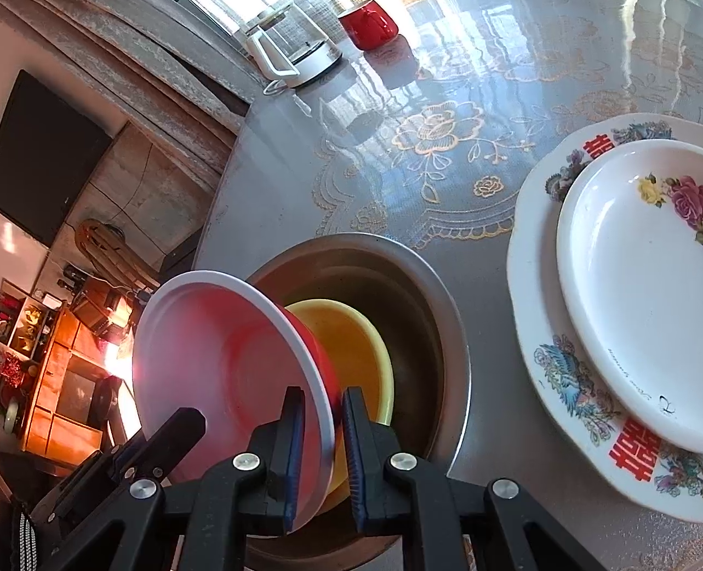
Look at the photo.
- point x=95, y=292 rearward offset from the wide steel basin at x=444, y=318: 1.55 m
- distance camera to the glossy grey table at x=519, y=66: 0.27 m
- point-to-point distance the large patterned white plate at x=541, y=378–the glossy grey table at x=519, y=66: 0.33 m
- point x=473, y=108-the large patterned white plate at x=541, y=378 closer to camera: the large patterned white plate at x=541, y=378
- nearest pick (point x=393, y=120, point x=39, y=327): point x=393, y=120
